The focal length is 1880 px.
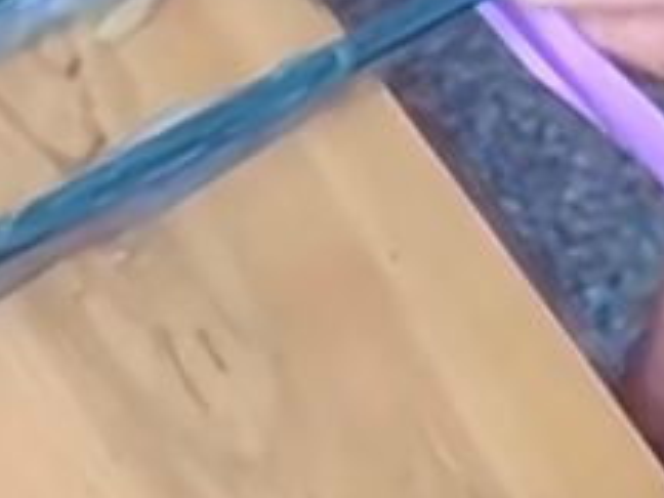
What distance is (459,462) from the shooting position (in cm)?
30.4

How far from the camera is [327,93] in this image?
1.101 feet

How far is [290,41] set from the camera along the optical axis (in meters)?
0.337

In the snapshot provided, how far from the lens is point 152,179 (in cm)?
32.8

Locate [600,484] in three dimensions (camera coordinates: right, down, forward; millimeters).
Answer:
(43, 38, 300)

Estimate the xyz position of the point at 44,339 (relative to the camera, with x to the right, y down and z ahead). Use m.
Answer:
(-0.047, 0.015, 0.319)

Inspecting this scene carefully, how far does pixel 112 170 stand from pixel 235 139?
0.85 inches

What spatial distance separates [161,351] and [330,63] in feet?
0.194

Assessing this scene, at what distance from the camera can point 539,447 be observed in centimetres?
30.3

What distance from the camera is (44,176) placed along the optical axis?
1.086 feet

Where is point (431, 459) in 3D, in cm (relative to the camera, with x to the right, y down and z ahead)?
(1.6, 3.4, 30.4)

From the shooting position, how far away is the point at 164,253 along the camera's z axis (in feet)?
1.064

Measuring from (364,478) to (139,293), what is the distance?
5.0 centimetres

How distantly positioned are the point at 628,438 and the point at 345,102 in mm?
80

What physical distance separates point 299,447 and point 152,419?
0.024m

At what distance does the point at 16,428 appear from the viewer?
312 mm

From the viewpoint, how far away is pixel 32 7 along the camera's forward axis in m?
0.340

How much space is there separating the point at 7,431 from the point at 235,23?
0.272 ft
